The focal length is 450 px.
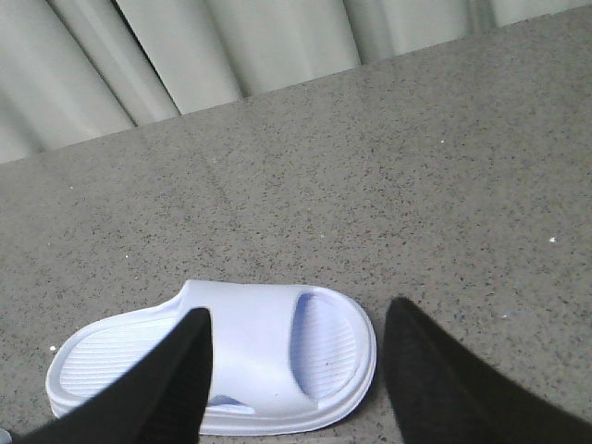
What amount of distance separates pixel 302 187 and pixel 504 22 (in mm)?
329

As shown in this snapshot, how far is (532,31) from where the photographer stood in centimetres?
51.5

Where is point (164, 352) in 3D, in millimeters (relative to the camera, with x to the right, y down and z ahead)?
(-26, 27, 89)

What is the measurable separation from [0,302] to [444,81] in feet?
1.704

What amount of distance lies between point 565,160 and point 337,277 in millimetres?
204

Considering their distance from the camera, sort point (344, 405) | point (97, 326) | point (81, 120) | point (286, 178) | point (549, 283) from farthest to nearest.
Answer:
point (81, 120) > point (286, 178) > point (97, 326) > point (549, 283) > point (344, 405)

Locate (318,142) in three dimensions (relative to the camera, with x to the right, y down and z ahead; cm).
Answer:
(2.1, -7.5, 49.0)

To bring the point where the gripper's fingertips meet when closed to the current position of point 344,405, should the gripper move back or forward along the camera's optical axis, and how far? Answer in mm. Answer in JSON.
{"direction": "forward", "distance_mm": 142}

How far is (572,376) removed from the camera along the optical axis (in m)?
0.249

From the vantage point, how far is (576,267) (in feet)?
0.967

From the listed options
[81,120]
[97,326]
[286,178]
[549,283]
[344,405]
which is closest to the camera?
[344,405]

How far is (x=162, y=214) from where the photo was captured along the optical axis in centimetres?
48.7

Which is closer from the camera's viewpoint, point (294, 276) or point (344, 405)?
point (344, 405)

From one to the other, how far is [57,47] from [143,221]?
0.937 feet

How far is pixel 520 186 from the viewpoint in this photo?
0.358 m

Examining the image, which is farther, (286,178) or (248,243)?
(286,178)

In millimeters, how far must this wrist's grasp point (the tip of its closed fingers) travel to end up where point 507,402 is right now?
57

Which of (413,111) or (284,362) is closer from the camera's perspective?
(284,362)

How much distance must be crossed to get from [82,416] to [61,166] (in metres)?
0.663

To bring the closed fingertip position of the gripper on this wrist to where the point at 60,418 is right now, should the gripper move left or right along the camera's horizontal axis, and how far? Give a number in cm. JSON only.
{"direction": "left", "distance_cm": 3.7}

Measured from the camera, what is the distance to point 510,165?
1.241 feet

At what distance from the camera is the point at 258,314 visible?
0.951 feet

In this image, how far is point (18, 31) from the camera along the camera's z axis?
57.8cm

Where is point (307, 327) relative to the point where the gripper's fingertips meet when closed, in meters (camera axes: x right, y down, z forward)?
(0.005, 0.046, 0.188)

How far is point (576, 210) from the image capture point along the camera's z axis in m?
0.326

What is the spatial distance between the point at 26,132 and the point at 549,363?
0.743 m

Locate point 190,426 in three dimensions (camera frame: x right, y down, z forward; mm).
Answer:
(-22, 42, 90)
